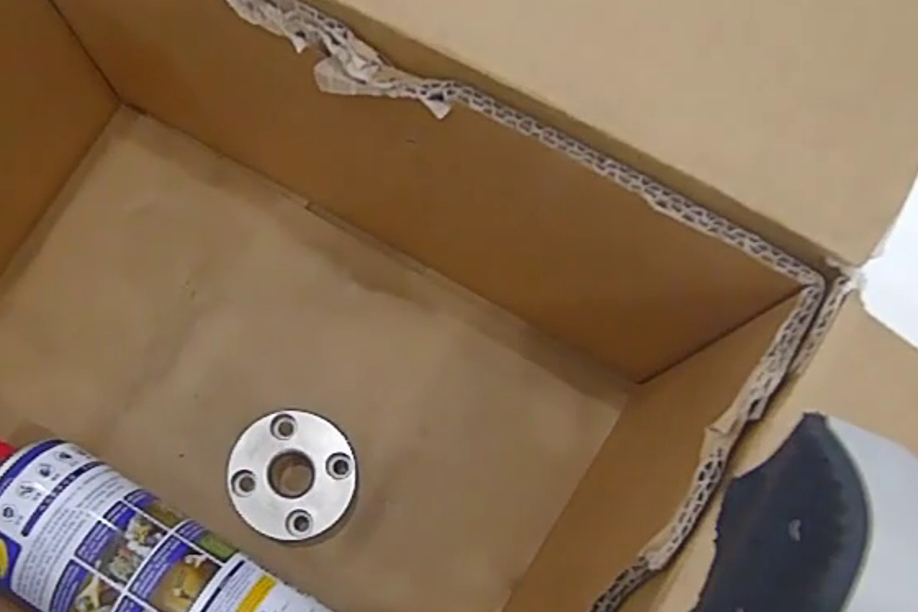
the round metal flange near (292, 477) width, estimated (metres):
0.057
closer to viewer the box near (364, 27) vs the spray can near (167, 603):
box
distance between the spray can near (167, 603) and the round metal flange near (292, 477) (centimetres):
8.5
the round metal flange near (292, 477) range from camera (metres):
0.351
